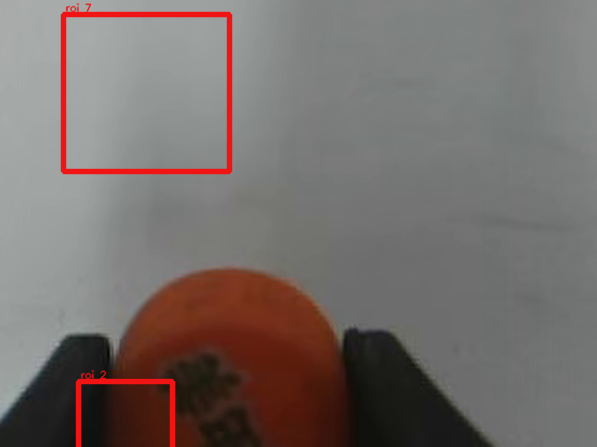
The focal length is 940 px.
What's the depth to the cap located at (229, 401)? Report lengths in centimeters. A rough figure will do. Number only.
11
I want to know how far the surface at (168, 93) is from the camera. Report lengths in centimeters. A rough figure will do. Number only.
15
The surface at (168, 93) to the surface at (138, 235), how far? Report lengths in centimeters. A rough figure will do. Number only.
2
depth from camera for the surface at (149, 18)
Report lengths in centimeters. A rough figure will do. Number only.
15
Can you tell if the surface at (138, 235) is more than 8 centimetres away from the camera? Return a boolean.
True
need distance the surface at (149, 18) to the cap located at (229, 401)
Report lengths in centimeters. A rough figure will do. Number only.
7
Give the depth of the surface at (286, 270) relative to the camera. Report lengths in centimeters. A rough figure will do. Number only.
15
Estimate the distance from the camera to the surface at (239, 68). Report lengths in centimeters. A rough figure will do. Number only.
15
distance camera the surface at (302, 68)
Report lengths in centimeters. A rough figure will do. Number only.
15
